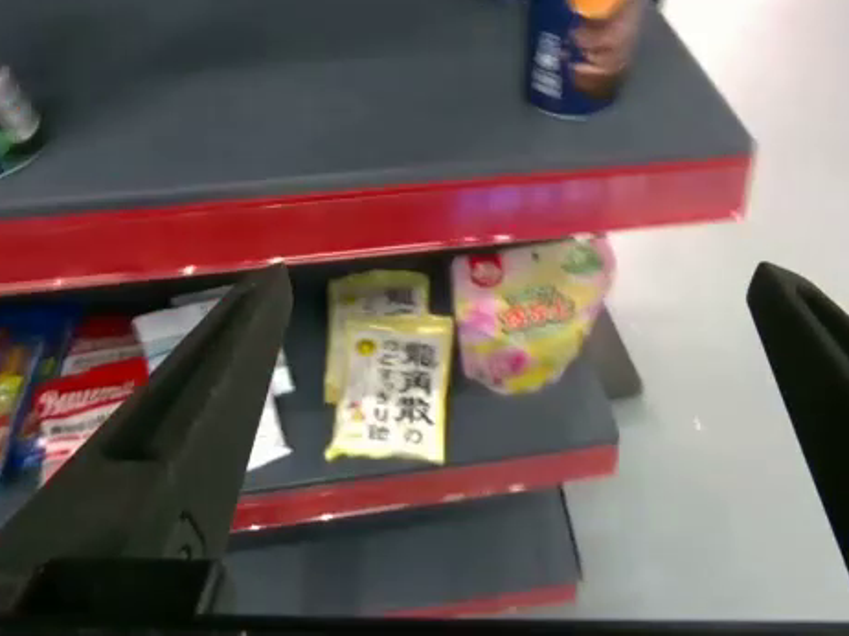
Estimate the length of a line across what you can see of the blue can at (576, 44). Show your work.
True size ≈ 6.3 cm
Opposite edges: (527, 43), (632, 47)
Size in the image = √((632 - 527)² + (47 - 43)²) = 105 px
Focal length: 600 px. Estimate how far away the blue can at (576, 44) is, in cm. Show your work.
Depth = focal length · true size / size in the image = 600 · 6.3 / 105 = 36.0 cm
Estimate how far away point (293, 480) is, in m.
0.69
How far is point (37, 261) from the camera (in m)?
0.33
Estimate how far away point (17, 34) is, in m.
0.46
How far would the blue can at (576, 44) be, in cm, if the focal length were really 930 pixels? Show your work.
Depth = focal length · true size / size in the image = 930 · 6.3 / 105 = 55.8 cm
